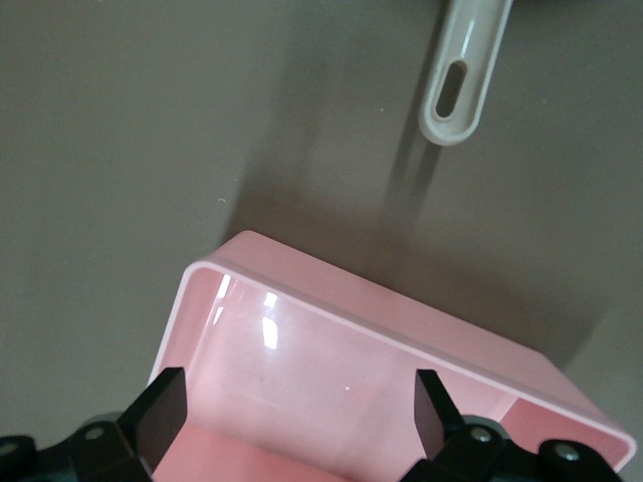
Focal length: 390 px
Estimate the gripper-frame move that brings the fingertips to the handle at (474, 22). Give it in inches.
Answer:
right by 3.6in, up by 7.1in, forward by 2.5in
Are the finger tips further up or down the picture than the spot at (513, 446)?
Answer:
up
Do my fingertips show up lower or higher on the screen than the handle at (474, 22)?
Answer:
lower
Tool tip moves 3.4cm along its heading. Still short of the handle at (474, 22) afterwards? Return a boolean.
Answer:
true
